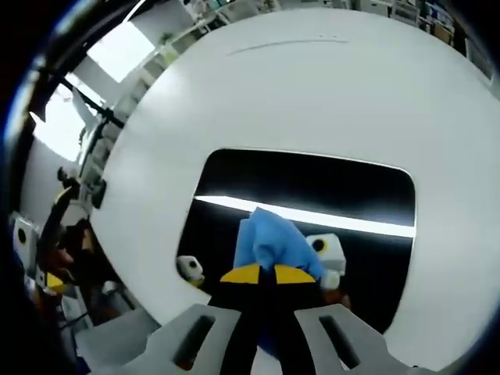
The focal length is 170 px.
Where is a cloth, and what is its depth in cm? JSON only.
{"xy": [273, 246], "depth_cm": 11.2}
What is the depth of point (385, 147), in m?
0.13
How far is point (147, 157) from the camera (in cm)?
27.0
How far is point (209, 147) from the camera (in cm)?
20.7
